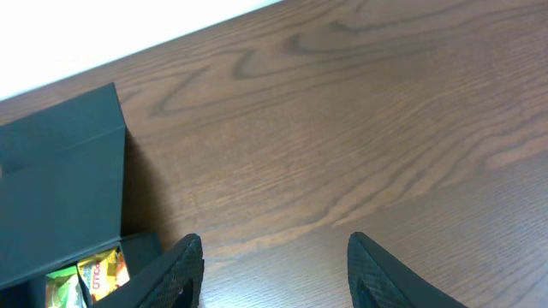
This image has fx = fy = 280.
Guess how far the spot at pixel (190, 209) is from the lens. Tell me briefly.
The range from the camera to the spot at pixel (190, 209) is 396 mm.
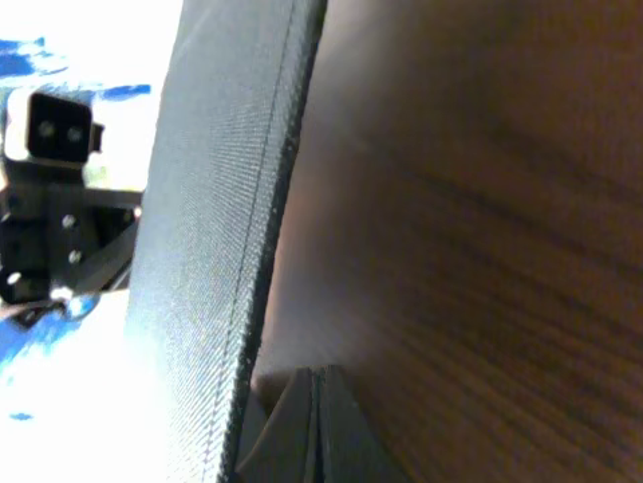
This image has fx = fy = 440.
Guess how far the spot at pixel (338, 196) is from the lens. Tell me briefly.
The range from the camera to the spot at pixel (338, 196) is 187 mm.
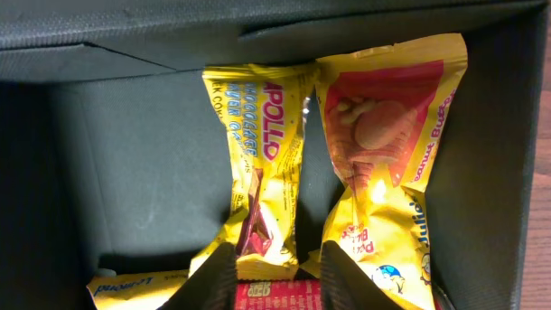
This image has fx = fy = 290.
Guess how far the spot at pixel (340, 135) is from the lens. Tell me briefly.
The range from the camera to the spot at pixel (340, 135) is 122 mm.
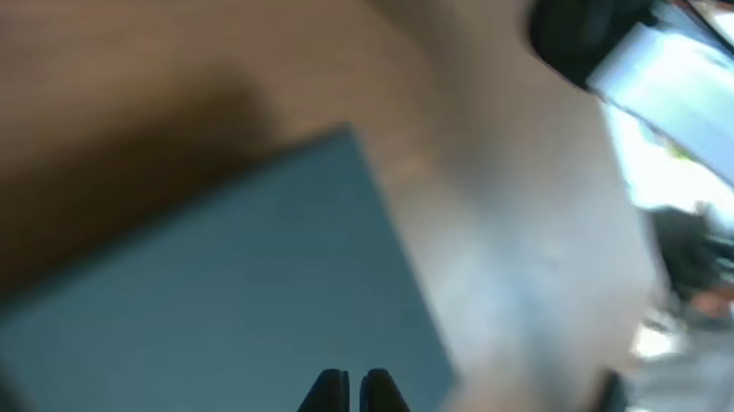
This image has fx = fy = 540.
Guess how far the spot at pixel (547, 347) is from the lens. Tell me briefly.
The range from the camera to the spot at pixel (547, 347) is 620 mm.
